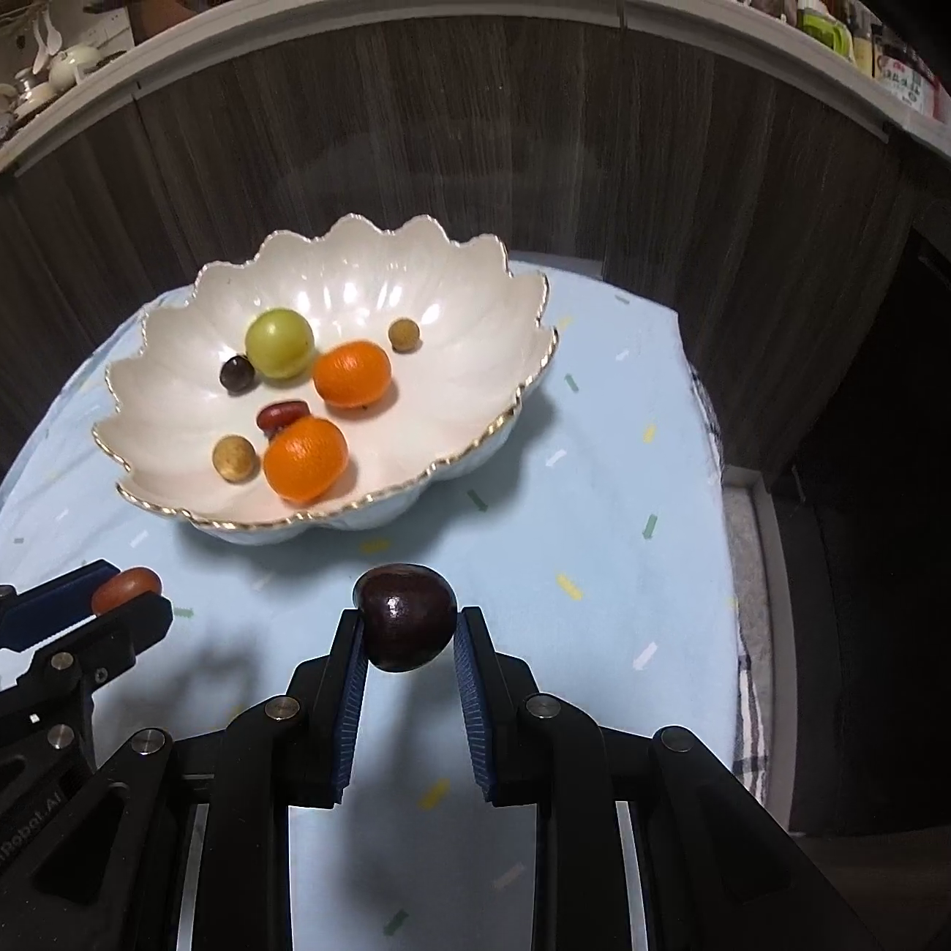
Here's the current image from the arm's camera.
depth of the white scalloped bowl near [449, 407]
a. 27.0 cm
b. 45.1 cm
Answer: a
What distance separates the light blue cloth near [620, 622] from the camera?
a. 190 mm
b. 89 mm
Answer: a
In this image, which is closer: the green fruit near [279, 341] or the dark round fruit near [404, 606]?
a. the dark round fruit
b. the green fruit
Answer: a
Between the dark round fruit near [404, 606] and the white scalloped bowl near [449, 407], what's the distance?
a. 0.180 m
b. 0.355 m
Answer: a
